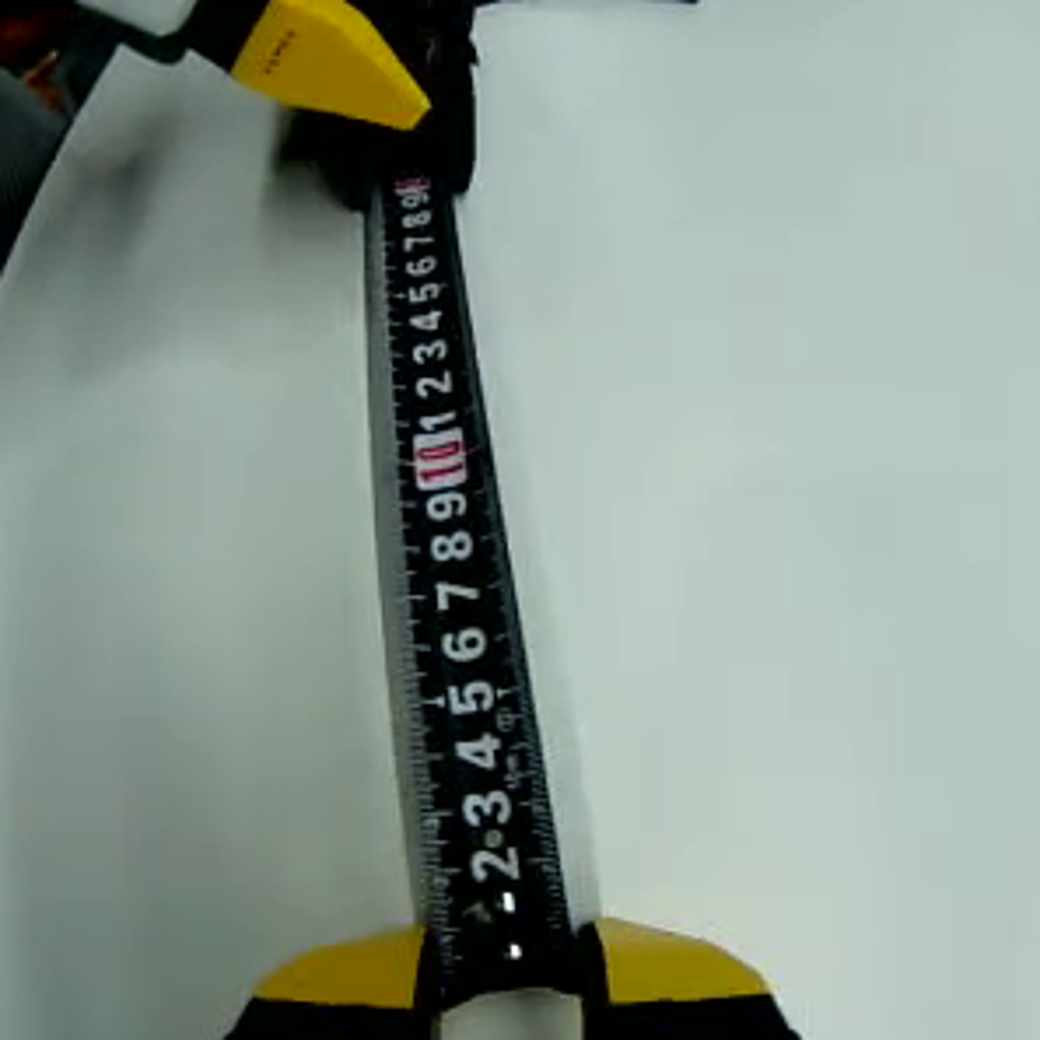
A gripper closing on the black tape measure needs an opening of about 2.3 centimeters.
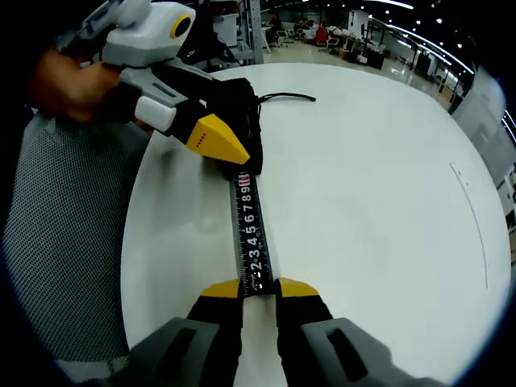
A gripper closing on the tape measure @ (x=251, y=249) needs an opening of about 2.5 centimeters.
